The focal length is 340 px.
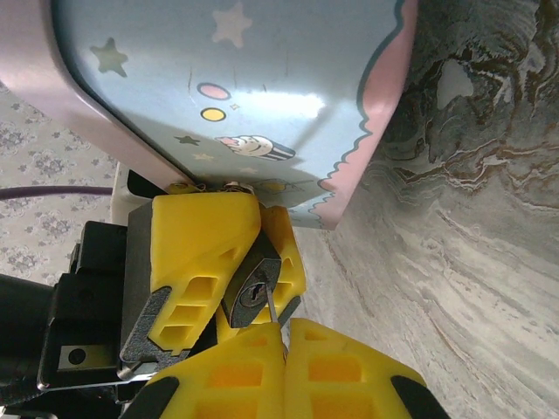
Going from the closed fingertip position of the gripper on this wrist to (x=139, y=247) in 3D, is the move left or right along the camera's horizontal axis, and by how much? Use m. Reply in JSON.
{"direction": "left", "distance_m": 0.052}

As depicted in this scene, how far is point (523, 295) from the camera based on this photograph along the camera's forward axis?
11.1cm

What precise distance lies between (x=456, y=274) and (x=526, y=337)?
0.04 m

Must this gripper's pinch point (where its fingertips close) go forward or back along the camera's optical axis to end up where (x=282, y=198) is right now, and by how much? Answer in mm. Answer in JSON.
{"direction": "forward", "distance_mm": 36}

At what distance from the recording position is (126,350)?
0.12 m

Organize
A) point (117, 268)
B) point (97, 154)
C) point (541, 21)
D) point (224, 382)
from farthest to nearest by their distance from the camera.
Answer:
point (97, 154) → point (117, 268) → point (541, 21) → point (224, 382)

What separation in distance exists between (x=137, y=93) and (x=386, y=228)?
16.8 cm

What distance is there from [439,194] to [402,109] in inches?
1.99

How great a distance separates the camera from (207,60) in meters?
0.06

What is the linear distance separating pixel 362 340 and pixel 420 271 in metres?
0.12

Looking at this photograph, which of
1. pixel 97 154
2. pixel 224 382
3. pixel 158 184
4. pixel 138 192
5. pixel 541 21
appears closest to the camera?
pixel 224 382

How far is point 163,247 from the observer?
0.11m

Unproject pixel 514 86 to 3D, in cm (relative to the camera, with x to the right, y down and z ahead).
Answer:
(7.3, -3.9, 10.6)

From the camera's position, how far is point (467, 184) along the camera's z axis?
13.1cm

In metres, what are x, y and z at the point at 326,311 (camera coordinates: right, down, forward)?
(0.049, 0.109, 0.367)

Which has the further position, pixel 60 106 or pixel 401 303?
pixel 401 303

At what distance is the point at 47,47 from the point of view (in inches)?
2.45

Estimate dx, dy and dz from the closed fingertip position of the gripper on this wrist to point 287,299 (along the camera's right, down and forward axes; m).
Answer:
(0.002, 0.000, 0.041)

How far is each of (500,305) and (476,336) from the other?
0.071ft

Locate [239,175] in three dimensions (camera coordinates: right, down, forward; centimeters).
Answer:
(-1.3, -1.1, 11.2)

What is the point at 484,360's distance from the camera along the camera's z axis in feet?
0.44

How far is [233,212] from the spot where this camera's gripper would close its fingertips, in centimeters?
4.2

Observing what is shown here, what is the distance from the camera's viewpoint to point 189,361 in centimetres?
6.9

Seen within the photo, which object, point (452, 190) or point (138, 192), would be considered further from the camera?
point (138, 192)

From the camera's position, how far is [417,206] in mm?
169

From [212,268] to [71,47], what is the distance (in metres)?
0.07

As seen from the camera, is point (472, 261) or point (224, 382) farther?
point (472, 261)
